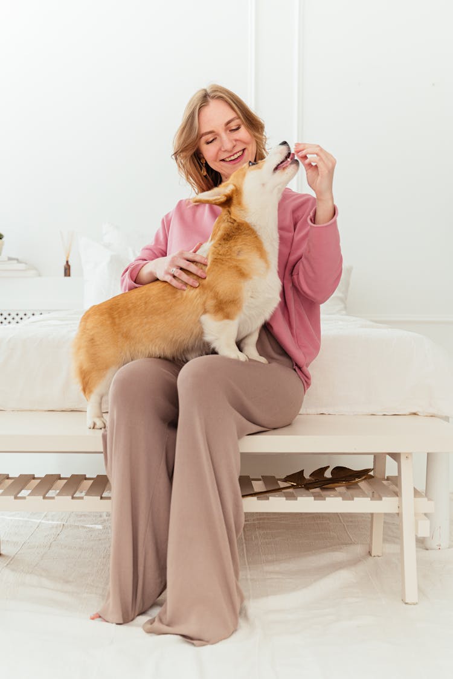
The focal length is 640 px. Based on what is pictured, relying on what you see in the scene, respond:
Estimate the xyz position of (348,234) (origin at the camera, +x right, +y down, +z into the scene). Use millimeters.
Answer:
(713, -612, 3721)

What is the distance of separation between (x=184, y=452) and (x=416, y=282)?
9.28ft

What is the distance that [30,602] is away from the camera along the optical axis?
1.43m

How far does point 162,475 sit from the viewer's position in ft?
4.26

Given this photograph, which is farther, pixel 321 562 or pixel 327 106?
pixel 327 106

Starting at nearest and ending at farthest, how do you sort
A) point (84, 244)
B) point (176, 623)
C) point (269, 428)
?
point (176, 623) < point (269, 428) < point (84, 244)

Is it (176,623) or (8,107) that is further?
(8,107)

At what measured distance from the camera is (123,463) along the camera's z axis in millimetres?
1262

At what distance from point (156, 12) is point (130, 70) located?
354mm

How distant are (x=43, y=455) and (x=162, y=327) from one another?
154 centimetres

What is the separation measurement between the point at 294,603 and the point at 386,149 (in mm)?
2941

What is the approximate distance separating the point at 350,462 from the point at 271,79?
2273mm

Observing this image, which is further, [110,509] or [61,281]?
[61,281]

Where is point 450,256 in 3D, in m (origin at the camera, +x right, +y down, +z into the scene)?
(1.31, -0.48, 3.73)

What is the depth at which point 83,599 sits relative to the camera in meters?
1.46

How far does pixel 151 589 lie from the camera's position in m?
1.31

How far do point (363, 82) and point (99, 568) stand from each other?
123 inches

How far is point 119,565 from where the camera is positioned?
49.1 inches

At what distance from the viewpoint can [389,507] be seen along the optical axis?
1.48 m

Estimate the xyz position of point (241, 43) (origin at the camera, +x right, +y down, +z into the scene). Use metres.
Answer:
(0.09, -1.71, 3.69)

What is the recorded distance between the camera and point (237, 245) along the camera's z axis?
4.87 ft

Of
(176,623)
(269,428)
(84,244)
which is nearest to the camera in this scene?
(176,623)

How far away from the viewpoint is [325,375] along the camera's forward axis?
1.76m
